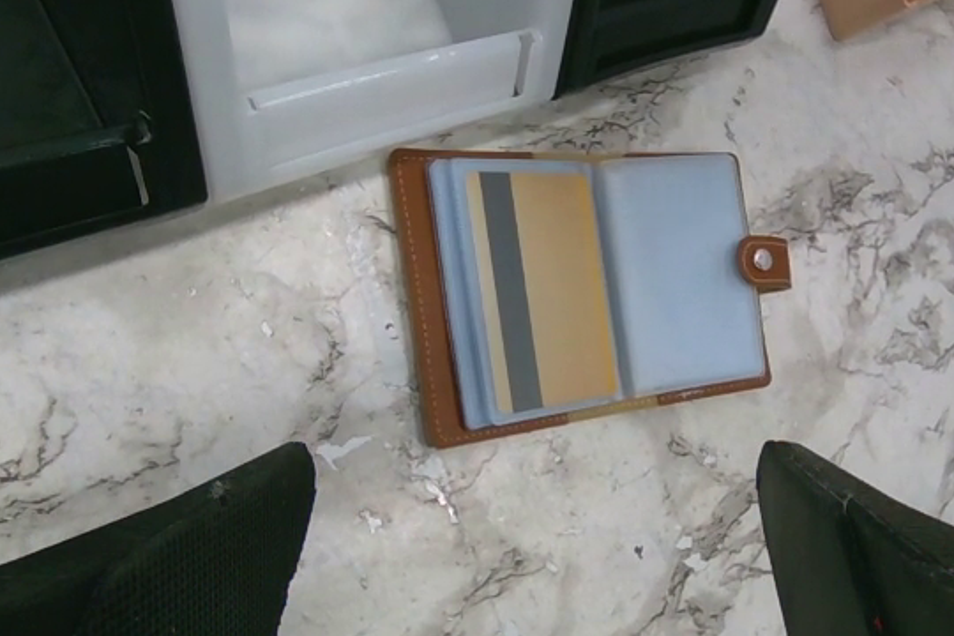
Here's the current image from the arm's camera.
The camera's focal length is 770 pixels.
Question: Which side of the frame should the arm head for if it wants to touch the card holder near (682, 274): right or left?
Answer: right

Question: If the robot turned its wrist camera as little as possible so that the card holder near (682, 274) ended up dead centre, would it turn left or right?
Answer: right

